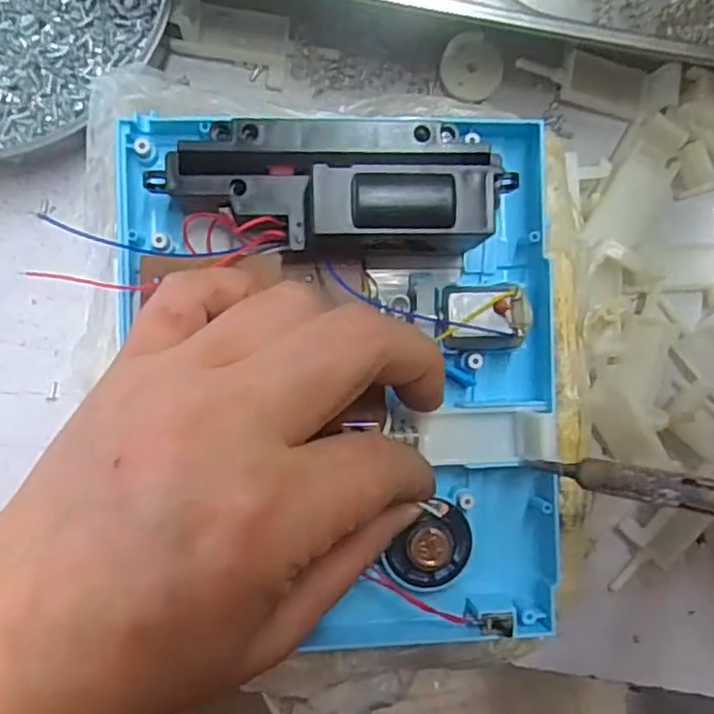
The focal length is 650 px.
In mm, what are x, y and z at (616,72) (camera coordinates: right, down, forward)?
(101, -111, 254)

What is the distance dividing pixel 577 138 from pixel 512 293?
0.093 meters

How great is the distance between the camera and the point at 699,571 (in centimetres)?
25.4

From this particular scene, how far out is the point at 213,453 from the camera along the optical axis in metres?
0.137

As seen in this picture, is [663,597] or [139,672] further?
[663,597]

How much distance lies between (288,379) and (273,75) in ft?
0.470

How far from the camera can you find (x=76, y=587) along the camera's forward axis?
0.458 ft

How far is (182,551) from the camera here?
132 mm

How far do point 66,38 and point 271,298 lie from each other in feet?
0.443

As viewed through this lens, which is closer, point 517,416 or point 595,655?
point 517,416

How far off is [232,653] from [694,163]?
0.227m

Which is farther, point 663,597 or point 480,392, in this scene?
point 663,597

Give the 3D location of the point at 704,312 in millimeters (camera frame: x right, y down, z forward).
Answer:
(137, -18, 255)

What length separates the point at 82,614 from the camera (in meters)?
0.137

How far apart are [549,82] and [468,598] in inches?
7.50

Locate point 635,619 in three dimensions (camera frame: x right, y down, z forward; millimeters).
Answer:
(108, 102, 252)

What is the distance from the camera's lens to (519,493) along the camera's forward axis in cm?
21.6

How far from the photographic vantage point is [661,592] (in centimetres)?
25.2

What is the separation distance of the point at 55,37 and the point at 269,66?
74mm

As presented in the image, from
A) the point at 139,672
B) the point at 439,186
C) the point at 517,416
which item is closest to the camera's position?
the point at 139,672

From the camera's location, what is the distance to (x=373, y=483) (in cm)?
15.6

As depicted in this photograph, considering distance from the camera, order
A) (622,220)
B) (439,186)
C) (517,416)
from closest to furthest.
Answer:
(439,186), (517,416), (622,220)

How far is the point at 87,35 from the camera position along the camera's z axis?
227mm
